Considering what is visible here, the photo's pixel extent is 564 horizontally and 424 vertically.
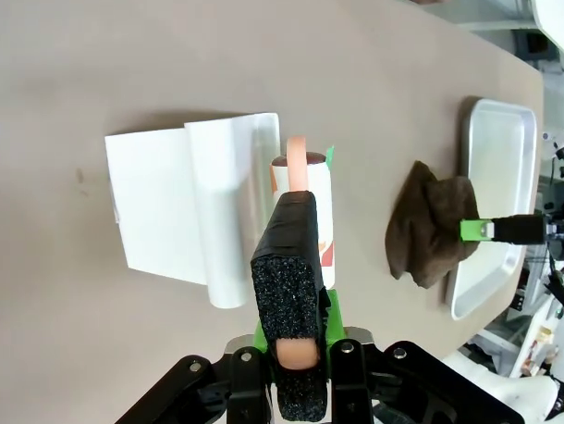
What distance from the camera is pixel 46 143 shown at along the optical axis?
0.192m

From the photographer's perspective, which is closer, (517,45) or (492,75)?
(492,75)

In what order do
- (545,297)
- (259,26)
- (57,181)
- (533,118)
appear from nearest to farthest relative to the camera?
(57,181) < (259,26) < (533,118) < (545,297)

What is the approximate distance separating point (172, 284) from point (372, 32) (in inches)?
12.32

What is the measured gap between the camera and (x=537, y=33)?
2203 millimetres

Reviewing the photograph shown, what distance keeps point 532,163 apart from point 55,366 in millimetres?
842

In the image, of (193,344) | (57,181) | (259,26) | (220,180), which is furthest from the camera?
(193,344)

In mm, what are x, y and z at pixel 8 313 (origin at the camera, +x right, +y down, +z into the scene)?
(-220, 78, 196)

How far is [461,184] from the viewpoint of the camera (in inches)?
12.91

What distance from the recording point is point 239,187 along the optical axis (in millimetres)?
179

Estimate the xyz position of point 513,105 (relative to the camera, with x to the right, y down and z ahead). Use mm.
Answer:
(396, -189, 459)

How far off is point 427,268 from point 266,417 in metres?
0.336

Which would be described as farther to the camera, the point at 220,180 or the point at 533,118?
the point at 533,118

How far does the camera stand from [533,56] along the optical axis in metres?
2.357

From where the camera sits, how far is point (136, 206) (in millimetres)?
217

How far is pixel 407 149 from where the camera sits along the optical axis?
370 millimetres

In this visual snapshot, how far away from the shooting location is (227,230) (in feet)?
0.586

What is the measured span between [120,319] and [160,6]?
251mm

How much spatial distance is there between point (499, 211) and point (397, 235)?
0.328 meters

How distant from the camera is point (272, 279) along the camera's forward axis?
9.7 cm

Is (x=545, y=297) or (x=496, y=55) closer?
(x=496, y=55)

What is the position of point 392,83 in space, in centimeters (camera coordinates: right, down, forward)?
(12.1, -14.2, 33.6)

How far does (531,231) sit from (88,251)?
40.0 cm
